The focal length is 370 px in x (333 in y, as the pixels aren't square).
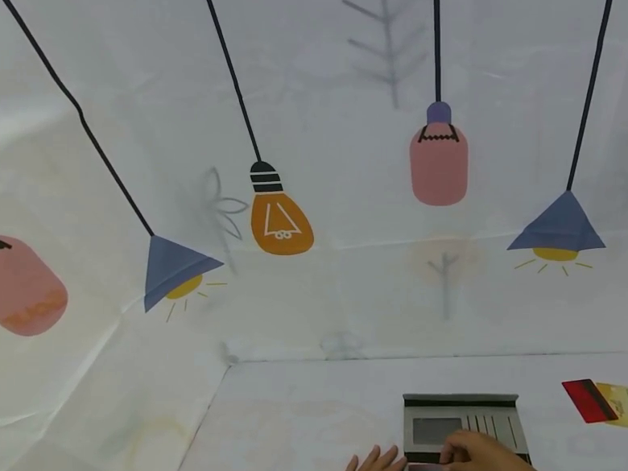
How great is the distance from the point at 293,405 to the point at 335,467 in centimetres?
15.8

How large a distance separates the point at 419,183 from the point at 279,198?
0.206m

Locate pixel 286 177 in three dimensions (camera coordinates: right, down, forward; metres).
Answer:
(-0.036, -0.091, 0.541)

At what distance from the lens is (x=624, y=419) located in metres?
0.501

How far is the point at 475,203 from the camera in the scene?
50.2 cm

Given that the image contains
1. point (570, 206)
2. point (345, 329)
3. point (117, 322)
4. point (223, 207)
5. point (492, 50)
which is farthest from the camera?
point (345, 329)

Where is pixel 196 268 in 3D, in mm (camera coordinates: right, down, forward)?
(-191, 62, 650)

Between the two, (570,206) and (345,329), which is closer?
(570,206)

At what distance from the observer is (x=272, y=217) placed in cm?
58.6

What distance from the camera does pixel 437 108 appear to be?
449 mm

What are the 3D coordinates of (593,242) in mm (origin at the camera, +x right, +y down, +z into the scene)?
(419, 10, 497)

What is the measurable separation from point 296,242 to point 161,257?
7.96 inches

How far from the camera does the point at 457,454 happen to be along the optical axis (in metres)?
0.506

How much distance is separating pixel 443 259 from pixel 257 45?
406 millimetres

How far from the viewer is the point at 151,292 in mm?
607

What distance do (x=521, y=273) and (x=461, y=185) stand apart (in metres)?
0.207

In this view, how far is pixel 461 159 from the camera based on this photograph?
471 millimetres

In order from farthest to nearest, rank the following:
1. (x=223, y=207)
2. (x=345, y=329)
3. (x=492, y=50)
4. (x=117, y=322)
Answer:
(x=345, y=329)
(x=223, y=207)
(x=117, y=322)
(x=492, y=50)

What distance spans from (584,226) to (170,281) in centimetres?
64.0

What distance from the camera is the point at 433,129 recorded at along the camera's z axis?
1.518 ft

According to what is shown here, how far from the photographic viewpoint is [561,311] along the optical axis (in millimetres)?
577

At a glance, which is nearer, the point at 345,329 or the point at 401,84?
the point at 401,84

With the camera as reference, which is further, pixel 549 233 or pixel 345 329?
pixel 345 329
